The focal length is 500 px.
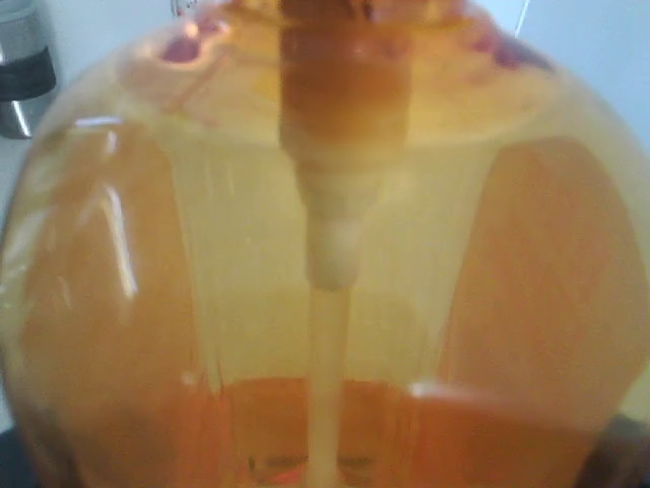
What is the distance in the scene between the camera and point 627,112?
0.54m

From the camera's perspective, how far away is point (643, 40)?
0.51 meters

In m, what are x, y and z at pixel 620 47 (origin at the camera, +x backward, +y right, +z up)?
(-0.540, 0.317, 0.187)

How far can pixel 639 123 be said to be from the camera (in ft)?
1.72

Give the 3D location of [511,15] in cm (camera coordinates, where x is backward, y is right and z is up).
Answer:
(-64.2, 23.9, 26.3)

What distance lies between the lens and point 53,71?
1.863 ft

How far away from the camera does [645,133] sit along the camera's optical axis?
0.52m

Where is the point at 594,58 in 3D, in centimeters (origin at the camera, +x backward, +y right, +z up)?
(-57.4, 30.8, 18.6)

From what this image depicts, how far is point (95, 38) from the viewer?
571 millimetres

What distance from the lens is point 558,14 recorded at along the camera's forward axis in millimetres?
625

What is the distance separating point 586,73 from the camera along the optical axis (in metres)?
0.59

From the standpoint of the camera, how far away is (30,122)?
1.806 feet
